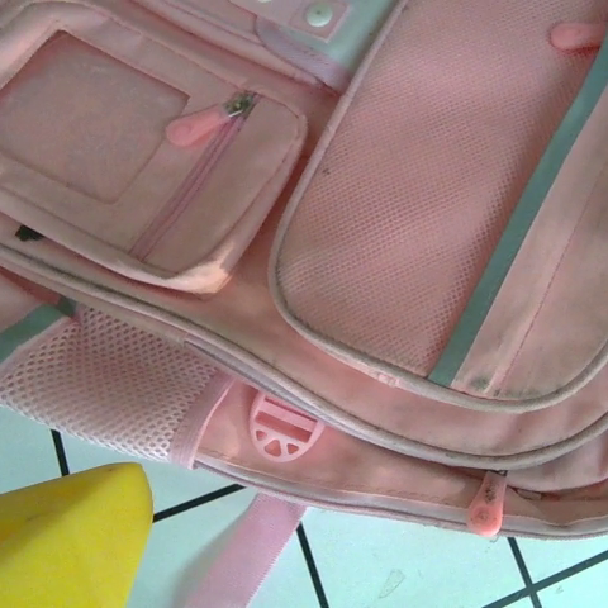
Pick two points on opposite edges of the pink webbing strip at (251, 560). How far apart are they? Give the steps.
Real size ~ 2.4 cm
Edge pixels: (227, 545), (269, 572)
Size in the image = sqrt((269 - 227)**2 + (572 - 545)**2) = 50 px
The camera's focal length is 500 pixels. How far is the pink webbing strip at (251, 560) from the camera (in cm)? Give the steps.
Distance = focal length * real size / size in the image = 500 * 2.4 / 50 = 24.0 cm
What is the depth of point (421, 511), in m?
0.19
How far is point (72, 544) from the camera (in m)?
0.07
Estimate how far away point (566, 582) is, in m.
0.26
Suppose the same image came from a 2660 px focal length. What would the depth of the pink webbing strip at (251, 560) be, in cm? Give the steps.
Distance = focal length * real size / size in the image = 2660 * 2.4 / 50 = 127.7 cm
